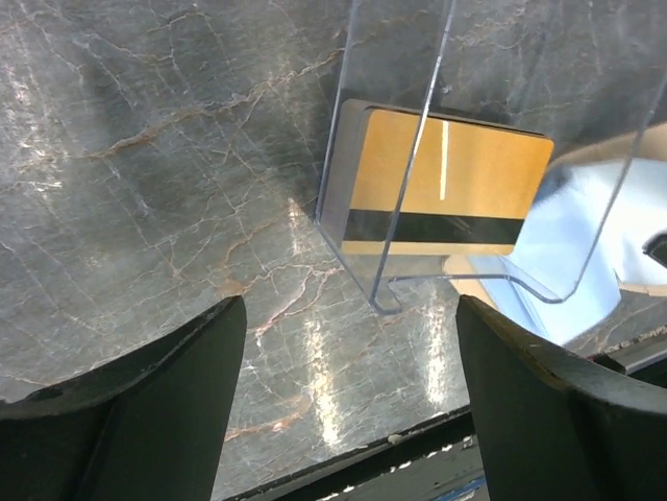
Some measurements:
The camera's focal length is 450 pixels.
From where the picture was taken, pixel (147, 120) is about 155 mm away.
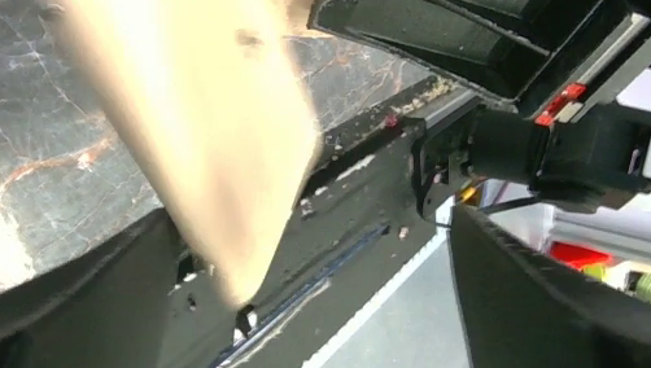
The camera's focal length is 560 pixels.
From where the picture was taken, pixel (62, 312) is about 83 mm away.
